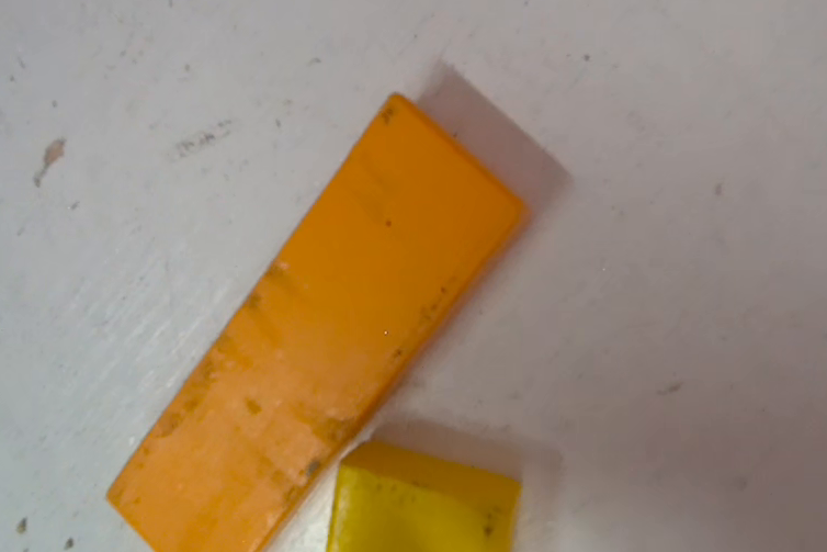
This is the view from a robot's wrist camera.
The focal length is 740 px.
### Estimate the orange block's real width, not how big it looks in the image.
Around 29 millimetres

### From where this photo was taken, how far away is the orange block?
Around 125 millimetres

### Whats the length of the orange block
Around 87 millimetres

